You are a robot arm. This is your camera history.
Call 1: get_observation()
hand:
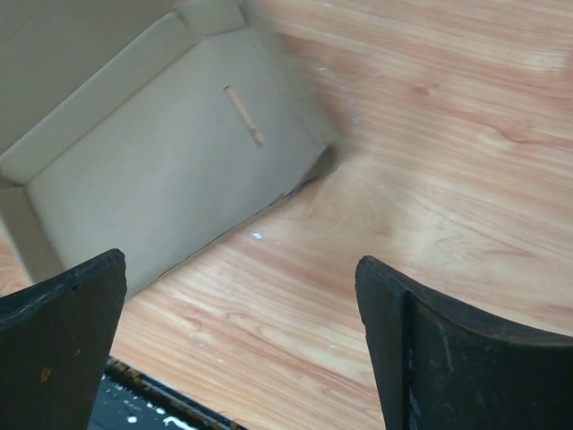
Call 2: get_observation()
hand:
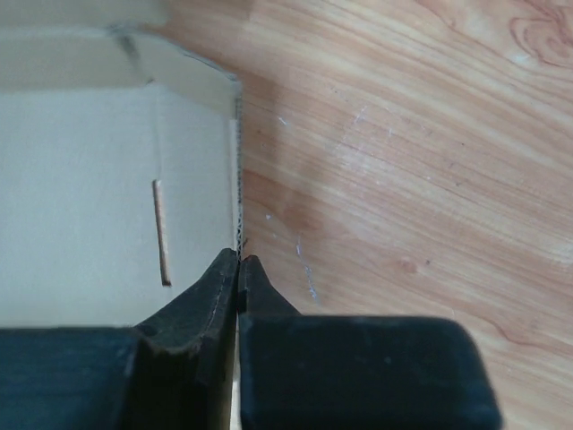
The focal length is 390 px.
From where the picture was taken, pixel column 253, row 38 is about 5.6 inches away.
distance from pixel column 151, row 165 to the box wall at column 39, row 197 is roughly 2.2 inches
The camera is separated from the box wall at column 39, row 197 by 6.4 inches.
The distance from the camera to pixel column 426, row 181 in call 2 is 6.2 inches.
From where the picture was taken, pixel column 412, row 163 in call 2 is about 6.2 inches away.
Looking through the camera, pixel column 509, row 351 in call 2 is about 7.2 inches away.
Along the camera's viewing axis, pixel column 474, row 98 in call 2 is 5.8 inches out.
